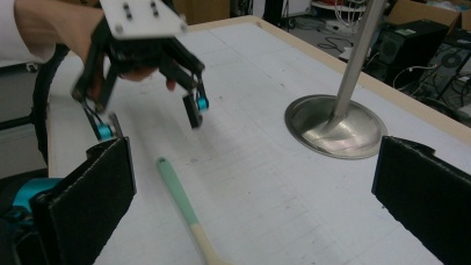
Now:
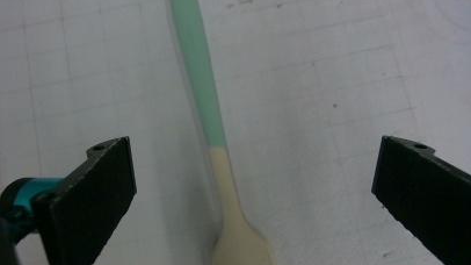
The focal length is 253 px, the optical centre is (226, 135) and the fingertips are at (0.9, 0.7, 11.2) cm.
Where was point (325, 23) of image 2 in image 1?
[233, 161]
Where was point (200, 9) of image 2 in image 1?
[173, 168]
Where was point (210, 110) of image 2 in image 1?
[187, 208]
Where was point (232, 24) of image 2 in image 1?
[190, 171]
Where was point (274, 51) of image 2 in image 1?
[213, 177]
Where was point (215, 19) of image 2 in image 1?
[181, 170]
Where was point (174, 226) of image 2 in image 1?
out of view
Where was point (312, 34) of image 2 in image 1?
[229, 166]
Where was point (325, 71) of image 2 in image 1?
[240, 179]
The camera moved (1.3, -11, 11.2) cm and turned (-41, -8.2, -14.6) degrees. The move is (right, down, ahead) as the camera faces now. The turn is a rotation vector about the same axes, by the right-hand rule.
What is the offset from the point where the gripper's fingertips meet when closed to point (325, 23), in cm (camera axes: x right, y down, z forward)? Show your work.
Same point in image 1: (233, 161)
Lens distortion: small
Corrected for the turn = (233, 161) rotated by (41, 8.2, 14.6) degrees = (296, -35)
Parallax in y = -35 - 23 = -58 px
Pixels from centre = -35 - 135 = -170 px
Depth = (focal length × move down - pixels from centre × move ahead) / parallax = (253 × (-11) - (-170) × 11.2) / (-58) = (-2783 - (-1904)) / (-58) = -879 / (-58) = 15.2 cm
Right of the camera = (x - centre x) × depth / focal length = (325 - 226) × 15.2 / 253 = 5.9 cm
Down from the camera = (y - centre y) × depth / focal length = (23 - 135) × 15.2 / 253 = -6.7 cm
Offset = (right, down, depth) - fingertips = (5.9, -6.7, 15.2) - (0.9, 0.7, 11.2) = (5.0, -7.4, 4.0) cm
Would closing now pinch that exact spot? no
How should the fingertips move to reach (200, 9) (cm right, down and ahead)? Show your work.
Same point in image 1: (173, 168)
Lens distortion: small
Corrected for the turn = (173, 168) rotated by (41, 8.2, 14.6) degrees = (223, -43)
Parallax in y = -43 - 9 = -52 px
Pixels from centre = -43 - 135 = -178 px
Depth = (focal length × move down - pixels from centre × move ahead) / parallax = (253 × (-11) - (-178) × 11.2) / (-52) = (-2783 - (-1993.6)) / (-52) = -789.4 / (-52) = 15.2 cm
Right of the camera = (x - centre x) × depth / focal length = (200 - 226) × 15.2 / 253 = -1.6 cm
Down from the camera = (y - centre y) × depth / focal length = (9 - 135) × 15.2 / 253 = -7.6 cm
Offset = (right, down, depth) - fingertips = (-1.6, -7.6, 15.2) - (0.9, 0.7, 11.2) = (-2.5, -8.3, 4.0) cm
Would closing now pinch that exact spot? no
